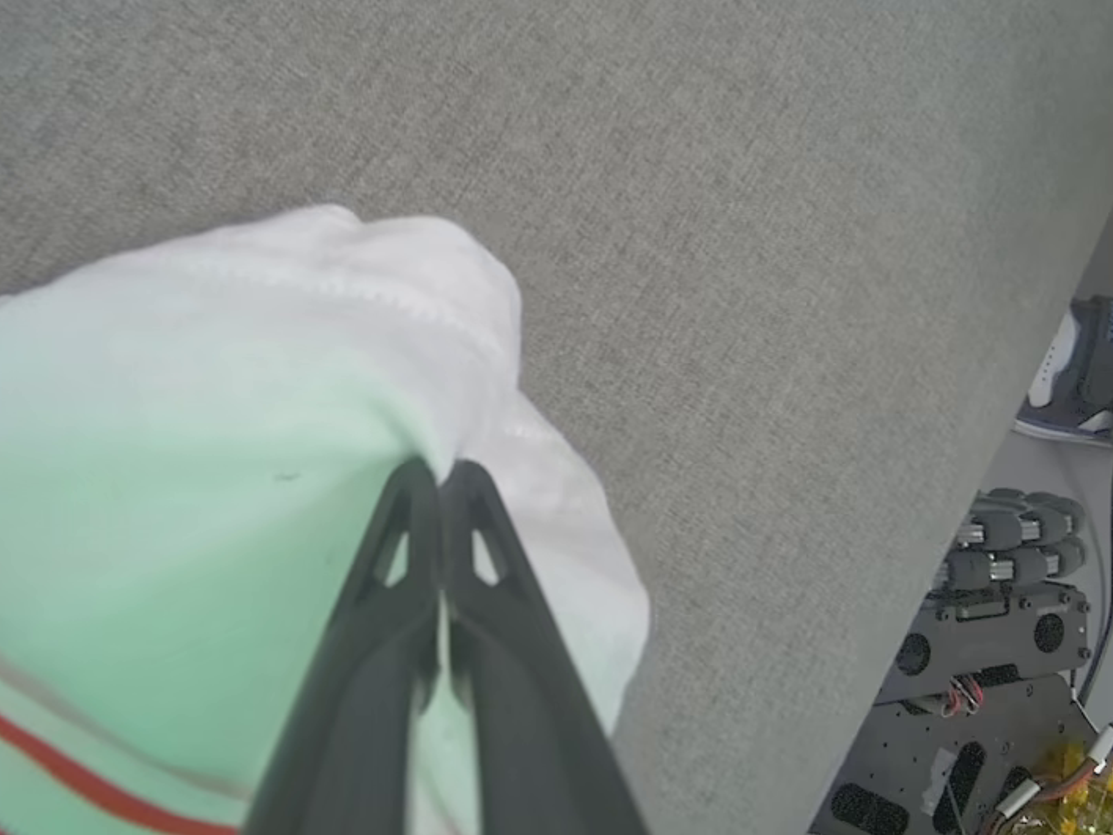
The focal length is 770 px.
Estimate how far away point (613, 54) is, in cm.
16.9
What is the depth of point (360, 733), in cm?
6.3
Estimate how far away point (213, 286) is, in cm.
13.2
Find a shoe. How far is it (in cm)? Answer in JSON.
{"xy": [1079, 381], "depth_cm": 63.1}
